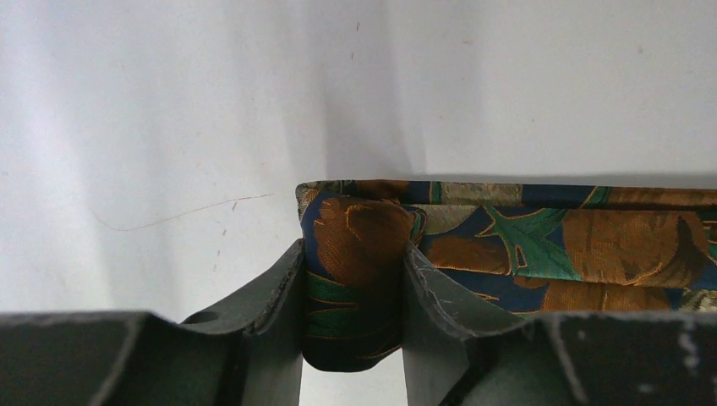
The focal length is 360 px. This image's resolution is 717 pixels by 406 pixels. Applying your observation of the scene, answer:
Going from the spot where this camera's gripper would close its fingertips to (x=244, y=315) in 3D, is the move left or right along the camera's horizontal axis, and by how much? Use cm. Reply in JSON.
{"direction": "left", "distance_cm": 2.1}

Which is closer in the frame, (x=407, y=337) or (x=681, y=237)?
(x=407, y=337)

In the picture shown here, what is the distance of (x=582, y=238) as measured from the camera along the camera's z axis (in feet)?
0.522

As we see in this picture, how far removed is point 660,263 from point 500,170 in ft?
0.246

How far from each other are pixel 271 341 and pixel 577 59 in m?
0.170

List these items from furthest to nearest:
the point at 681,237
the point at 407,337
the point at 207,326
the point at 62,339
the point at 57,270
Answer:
1. the point at 57,270
2. the point at 681,237
3. the point at 407,337
4. the point at 207,326
5. the point at 62,339

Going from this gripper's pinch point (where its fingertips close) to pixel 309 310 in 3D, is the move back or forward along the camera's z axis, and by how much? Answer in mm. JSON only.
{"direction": "back", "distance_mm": 32}

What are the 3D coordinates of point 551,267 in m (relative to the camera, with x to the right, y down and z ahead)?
(0.086, 0.029, 0.163)

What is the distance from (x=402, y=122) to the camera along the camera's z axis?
188 mm

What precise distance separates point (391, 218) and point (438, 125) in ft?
0.270

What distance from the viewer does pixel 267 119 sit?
0.214m

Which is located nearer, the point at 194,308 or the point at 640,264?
the point at 640,264

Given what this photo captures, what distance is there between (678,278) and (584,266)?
0.035 meters

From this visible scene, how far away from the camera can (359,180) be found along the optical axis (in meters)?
0.196

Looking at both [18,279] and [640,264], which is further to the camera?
[18,279]

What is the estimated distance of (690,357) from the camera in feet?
0.103

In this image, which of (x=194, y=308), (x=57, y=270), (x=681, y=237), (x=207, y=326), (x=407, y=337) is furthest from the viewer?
(x=57, y=270)

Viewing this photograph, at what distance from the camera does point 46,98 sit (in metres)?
0.274

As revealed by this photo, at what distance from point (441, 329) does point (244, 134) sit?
7.40 inches

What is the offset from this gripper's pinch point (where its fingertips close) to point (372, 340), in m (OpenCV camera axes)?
(0.006, 0.027, -0.032)

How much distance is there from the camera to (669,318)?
0.034m

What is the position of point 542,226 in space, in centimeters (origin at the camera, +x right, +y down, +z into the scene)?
(8.3, 1.0, 16.5)

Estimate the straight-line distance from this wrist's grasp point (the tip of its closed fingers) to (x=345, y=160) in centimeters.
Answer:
6.7

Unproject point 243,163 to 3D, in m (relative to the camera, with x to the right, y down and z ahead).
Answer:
(-0.073, -0.025, 0.224)

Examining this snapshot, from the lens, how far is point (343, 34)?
19.3 cm

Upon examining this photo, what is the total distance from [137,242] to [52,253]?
0.096 m

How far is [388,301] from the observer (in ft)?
0.393
